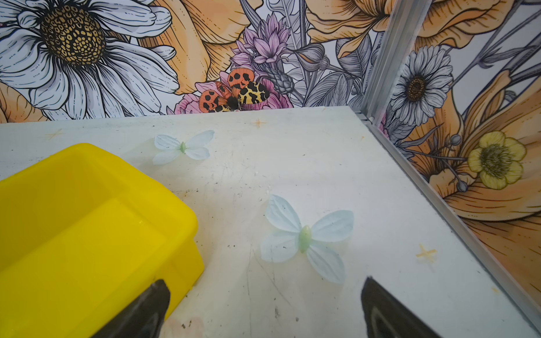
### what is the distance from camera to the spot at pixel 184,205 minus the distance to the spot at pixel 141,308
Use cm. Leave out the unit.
8.5

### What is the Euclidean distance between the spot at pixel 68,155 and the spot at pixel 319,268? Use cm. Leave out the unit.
27.3

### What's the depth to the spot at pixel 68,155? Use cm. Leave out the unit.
19.0

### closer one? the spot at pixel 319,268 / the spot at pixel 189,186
spot at pixel 319,268

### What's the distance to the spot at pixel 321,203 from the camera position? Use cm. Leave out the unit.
25.1

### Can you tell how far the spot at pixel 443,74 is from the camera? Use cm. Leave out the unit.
30.7

